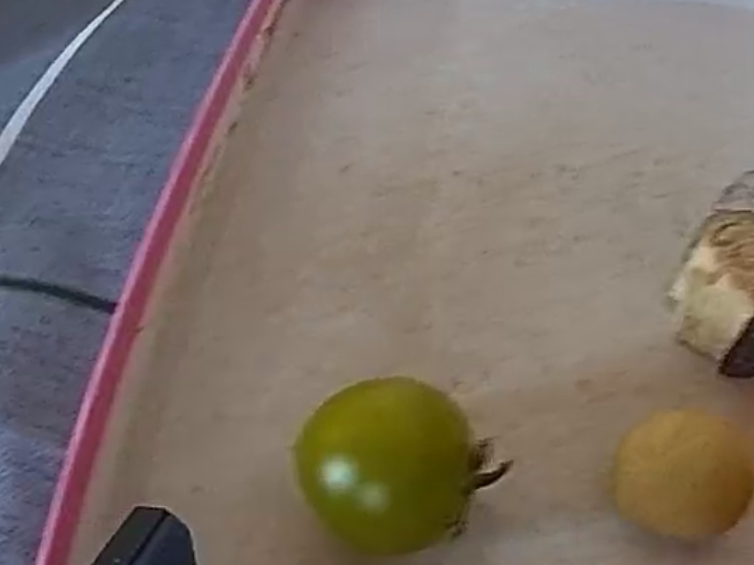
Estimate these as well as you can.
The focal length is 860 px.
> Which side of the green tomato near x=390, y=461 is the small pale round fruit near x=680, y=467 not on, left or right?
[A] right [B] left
[B]
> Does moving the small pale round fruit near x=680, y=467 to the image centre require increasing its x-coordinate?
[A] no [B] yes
[A]
